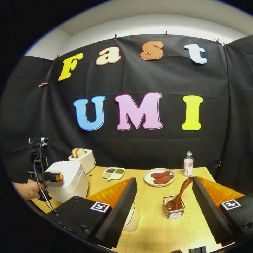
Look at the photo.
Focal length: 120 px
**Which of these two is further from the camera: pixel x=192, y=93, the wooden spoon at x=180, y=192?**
pixel x=192, y=93

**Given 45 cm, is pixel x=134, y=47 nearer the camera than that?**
no

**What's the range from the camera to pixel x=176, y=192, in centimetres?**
45.3 cm

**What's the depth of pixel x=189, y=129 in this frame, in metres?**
0.738 m

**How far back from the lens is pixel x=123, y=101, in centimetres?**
84.7 cm

